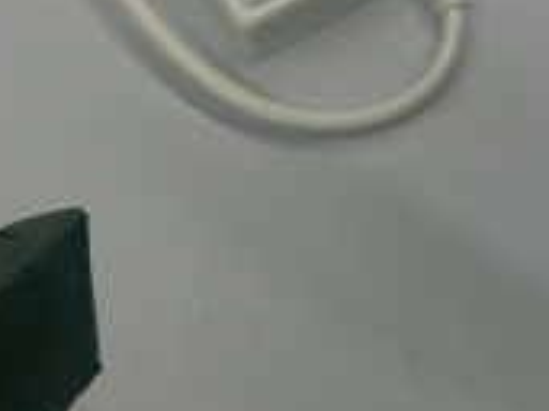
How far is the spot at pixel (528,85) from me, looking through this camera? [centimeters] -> 21.2 centimeters.
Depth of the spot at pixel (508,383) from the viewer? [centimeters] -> About 19.6 centimeters from the camera.
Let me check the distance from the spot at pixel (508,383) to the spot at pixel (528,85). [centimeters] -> Approximately 9.1 centimeters.
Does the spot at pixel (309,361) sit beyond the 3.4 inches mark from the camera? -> Yep.
